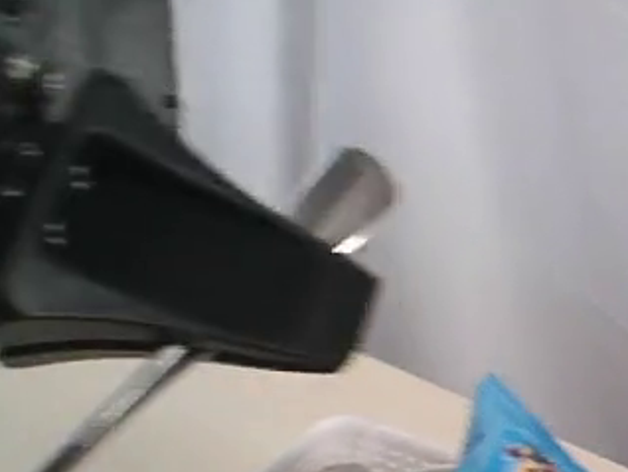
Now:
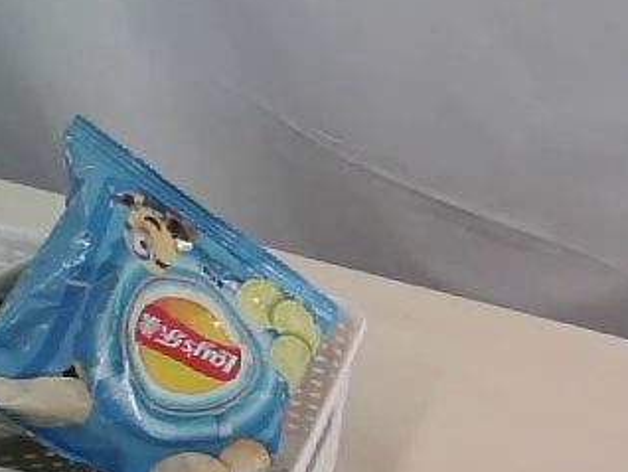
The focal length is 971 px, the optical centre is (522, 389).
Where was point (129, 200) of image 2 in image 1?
[516, 452]
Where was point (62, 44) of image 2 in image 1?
[434, 229]
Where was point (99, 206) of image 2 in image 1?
[493, 457]
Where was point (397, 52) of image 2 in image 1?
out of view
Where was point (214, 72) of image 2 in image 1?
[556, 267]
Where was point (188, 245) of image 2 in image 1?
out of view
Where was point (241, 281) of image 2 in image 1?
out of view
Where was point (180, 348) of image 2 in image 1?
out of view
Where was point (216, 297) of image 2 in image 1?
out of view
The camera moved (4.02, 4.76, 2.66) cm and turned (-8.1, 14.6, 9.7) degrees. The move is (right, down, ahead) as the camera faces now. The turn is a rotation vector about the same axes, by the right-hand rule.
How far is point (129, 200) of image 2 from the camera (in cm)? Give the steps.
Same point in image 1: (516, 452)
Lens distortion: small
With the camera's turn undone = (516, 452) rotated by (8.1, -14.6, -9.7) degrees = (263, 336)
Parallax in y = 336 - 200 = 136 px
Pixels from centre = 336 - 389 = -53 px
Depth = (focal length * move down - pixels from centre * move ahead) / parallax = (971 * 4.76 - (-53) * 2.66) / 136 = (4621.96 - (-140.98)) / 136 = 4762.94 / 136 = 35.0 cm
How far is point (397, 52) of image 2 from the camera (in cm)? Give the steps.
Same point in image 1: out of view, so can't triangulate
Depth by eye ≈ 82.9 cm
